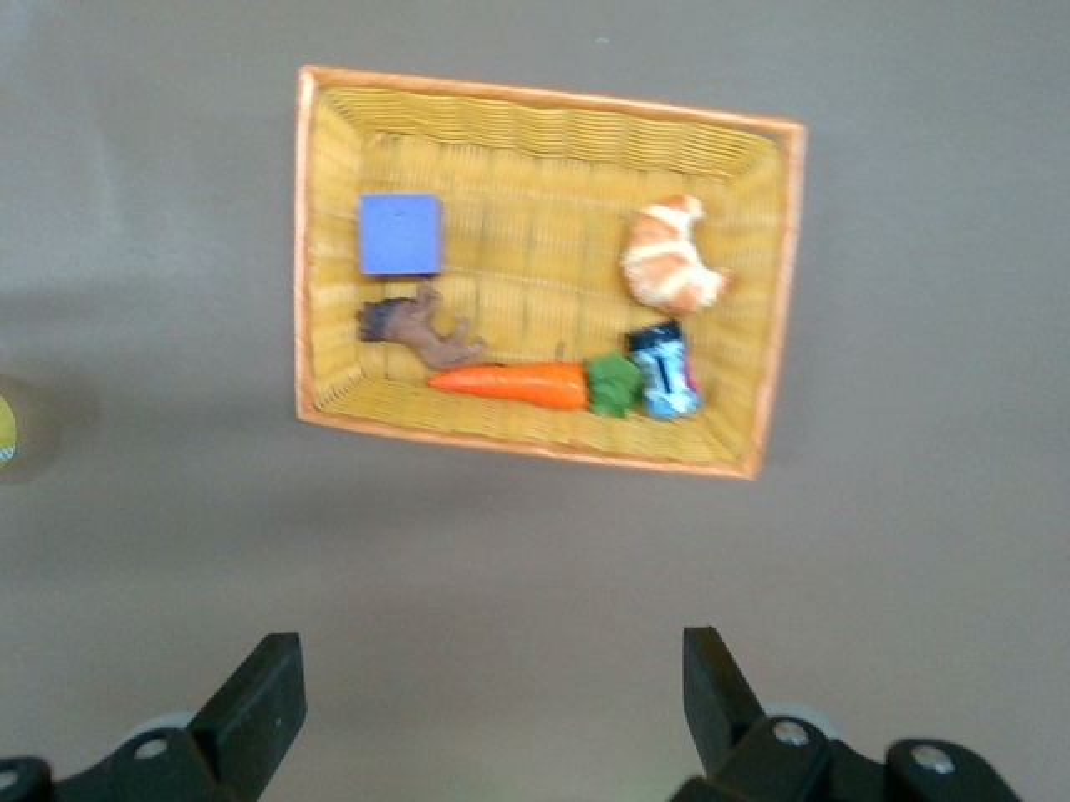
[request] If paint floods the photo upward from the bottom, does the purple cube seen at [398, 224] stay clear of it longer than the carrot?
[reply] yes
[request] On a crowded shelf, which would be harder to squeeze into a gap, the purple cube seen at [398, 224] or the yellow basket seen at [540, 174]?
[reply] the yellow basket
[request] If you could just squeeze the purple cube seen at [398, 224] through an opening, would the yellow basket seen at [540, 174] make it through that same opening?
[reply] no
